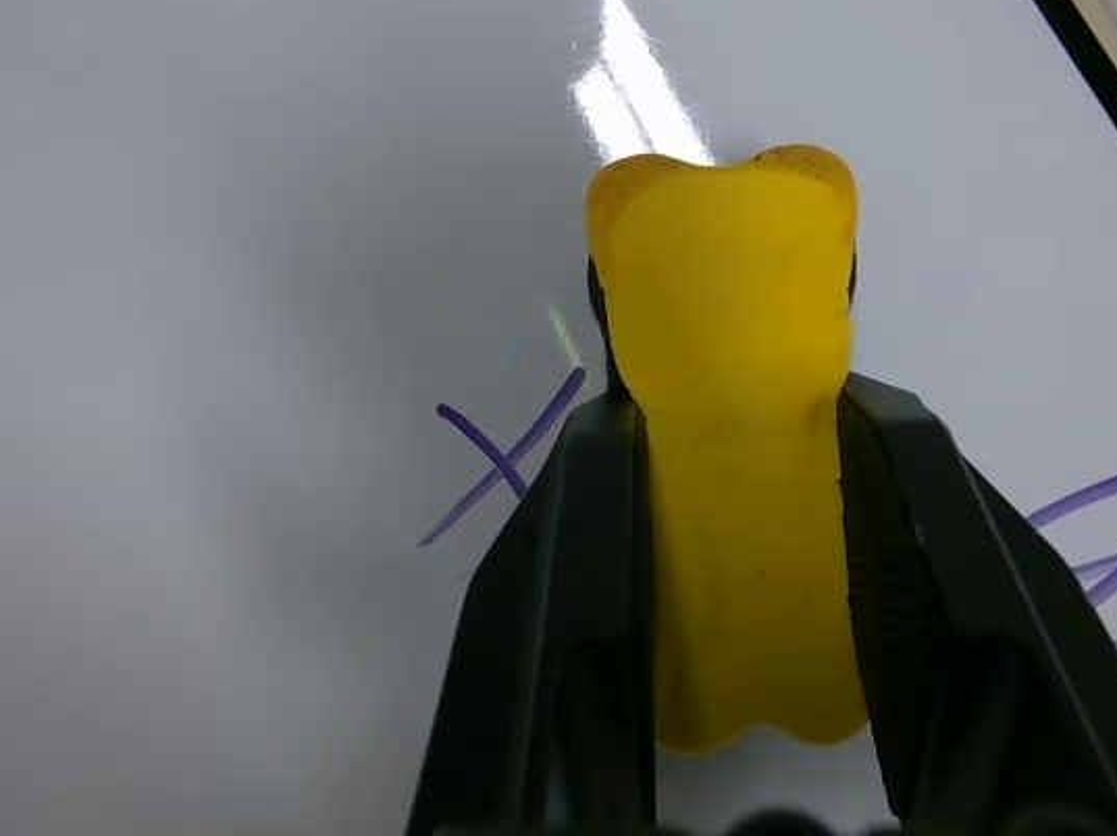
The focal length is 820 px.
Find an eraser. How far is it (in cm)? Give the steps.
Location: (733, 379)
Edges: (719, 165), (757, 725)
Apparent span = √((757 − 719)² + (725 − 165)²) = 561 px
True span ≈ 6.1 cm
Distance = focal length × true span ÷ apparent span = 820 × 6.1 ÷ 561 = 8.9 cm
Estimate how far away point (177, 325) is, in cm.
12.8
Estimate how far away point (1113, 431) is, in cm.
12.5
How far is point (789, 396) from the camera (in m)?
0.089
